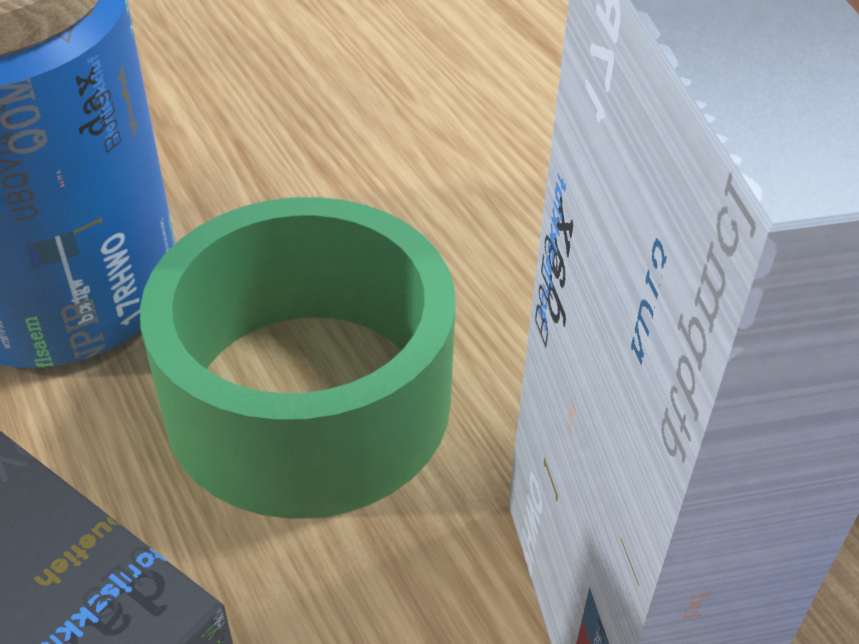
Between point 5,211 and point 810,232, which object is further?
point 5,211

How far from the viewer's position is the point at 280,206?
365mm

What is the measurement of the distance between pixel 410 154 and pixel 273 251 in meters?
0.113

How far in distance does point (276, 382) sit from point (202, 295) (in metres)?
0.039

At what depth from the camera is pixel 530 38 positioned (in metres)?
0.527

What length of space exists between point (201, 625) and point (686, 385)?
0.088m

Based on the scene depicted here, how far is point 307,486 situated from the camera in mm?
326

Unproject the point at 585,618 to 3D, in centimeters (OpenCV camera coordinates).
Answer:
(3.8, 7.2, 27.0)

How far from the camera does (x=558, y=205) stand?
0.244m

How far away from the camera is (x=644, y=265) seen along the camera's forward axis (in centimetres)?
19.6

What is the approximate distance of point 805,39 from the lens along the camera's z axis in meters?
0.180

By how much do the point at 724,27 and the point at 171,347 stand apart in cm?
19.3

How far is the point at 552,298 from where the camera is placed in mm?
260

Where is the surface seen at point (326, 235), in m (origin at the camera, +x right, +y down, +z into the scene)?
(-0.034, -0.029, 0.368)

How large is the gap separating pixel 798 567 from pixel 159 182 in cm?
24.2

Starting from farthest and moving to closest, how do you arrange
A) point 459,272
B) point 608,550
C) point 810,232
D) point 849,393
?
point 459,272
point 608,550
point 849,393
point 810,232

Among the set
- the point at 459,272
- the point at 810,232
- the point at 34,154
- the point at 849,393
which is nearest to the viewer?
the point at 810,232

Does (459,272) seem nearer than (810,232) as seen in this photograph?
No

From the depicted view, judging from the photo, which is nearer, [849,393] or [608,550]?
[849,393]

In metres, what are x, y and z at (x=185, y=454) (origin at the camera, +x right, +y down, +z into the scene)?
(-0.074, 0.040, 0.339)

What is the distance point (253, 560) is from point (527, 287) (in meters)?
0.147

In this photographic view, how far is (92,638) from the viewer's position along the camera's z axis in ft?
0.574

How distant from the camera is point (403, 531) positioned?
13.19 inches
